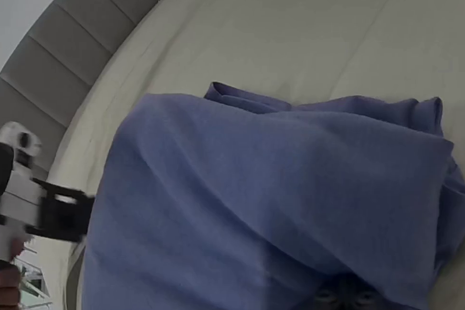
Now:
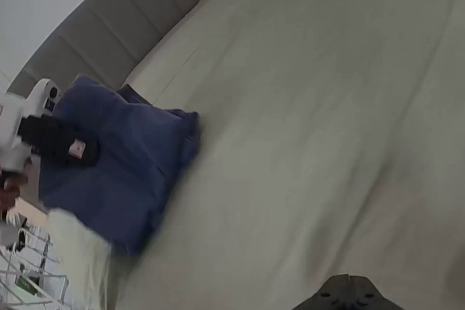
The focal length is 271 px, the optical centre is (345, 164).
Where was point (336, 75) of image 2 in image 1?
[260, 59]
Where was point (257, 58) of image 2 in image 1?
[196, 45]
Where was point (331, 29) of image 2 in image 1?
[269, 4]
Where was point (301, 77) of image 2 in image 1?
[226, 65]
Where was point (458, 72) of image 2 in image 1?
[399, 44]
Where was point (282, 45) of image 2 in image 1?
[221, 28]
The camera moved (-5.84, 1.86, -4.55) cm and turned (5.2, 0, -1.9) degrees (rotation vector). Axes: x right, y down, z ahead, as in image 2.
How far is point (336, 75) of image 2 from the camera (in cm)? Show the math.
In image 1: (260, 59)
Lens distortion: too large to triangulate
Depth by eye ≈ 25.7 cm
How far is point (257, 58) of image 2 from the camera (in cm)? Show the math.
In image 1: (196, 45)
Lens distortion: too large to triangulate
Depth by eye ≈ 34.2 cm
